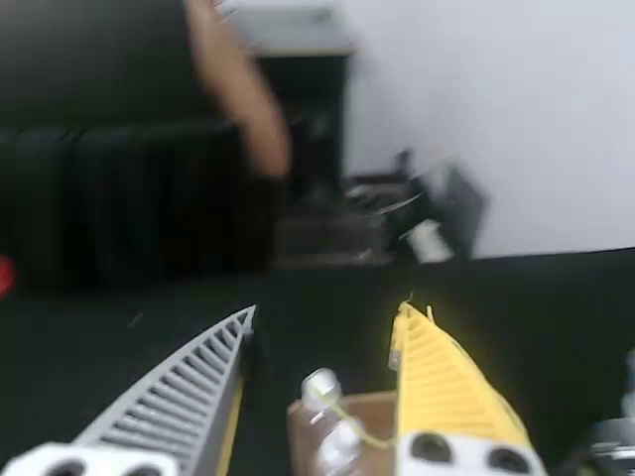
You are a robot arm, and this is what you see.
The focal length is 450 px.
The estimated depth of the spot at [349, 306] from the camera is 0.56 m.
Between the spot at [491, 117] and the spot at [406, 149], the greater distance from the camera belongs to the spot at [406, 149].
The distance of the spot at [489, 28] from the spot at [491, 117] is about 0.25 m.
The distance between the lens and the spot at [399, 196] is 2.03 m.
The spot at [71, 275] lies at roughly 0.72 m from the camera.
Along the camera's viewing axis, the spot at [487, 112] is 1.34 m out.
